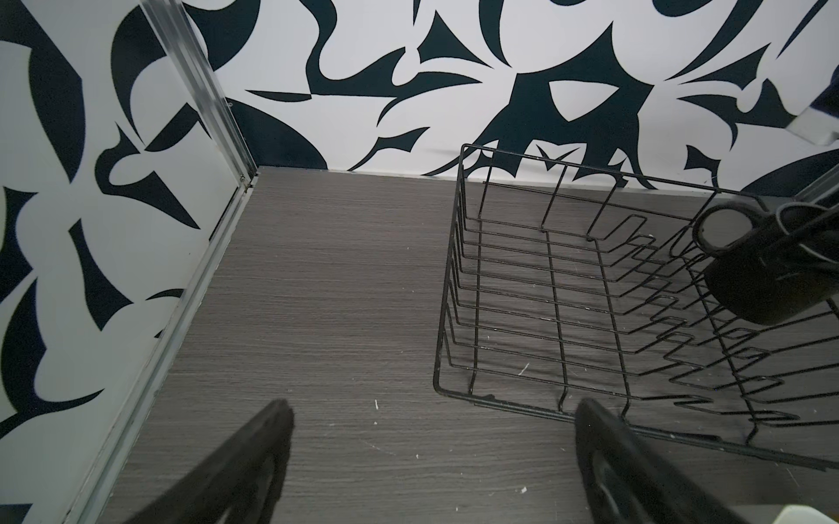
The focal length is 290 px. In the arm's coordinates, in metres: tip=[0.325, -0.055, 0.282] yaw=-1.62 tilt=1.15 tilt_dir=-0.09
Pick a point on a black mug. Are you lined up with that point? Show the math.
Black mug: at (767, 279)
Spot straight below the gripper: (406, 477)
Offset right in the picture ≈ 0.345 m
Offset up in the picture ≈ 0.139 m
Picture right, in the arm's axes = (cos(yaw), sin(yaw)) = (cos(-1.62), sin(-1.62)) = (-0.049, -0.999)
Picture up, in the arm's axes = (-sin(yaw), cos(yaw)) = (0.999, -0.049)
Move = offset right · picture right + offset up · picture up = 0.345 · (-0.049, -0.999) + 0.139 · (0.999, -0.049) = (0.122, -0.351) m
Goal = tip + move = (0.325, -0.055) + (0.122, -0.351) = (0.447, -0.406) m
Length of the move = √(0.122² + (-0.351)²) = 0.372 m
Lined up (within 0.02 m)? 0.372 ≥ 0.02, so no
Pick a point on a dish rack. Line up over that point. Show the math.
Dish rack: at (581, 310)
Spot straight below the gripper: (406, 477)
Offset right in the picture ≈ 0.246 m
Offset up in the picture ≈ 0.186 m
Picture right, in the arm's axes = (cos(yaw), sin(yaw)) = (cos(-1.62), sin(-1.62)) = (-0.049, -0.999)
Picture up, in the arm's axes = (-sin(yaw), cos(yaw)) = (0.999, -0.049)
Move = offset right · picture right + offset up · picture up = 0.246 · (-0.049, -0.999) + 0.186 · (0.999, -0.049) = (0.174, -0.255) m
Goal = tip + move = (0.325, -0.055) + (0.174, -0.255) = (0.499, -0.310) m
Length of the move = √(0.174² + (-0.255)²) = 0.309 m
Lined up to begin with (within 0.02 m)? 0.309 ≥ 0.02, so no
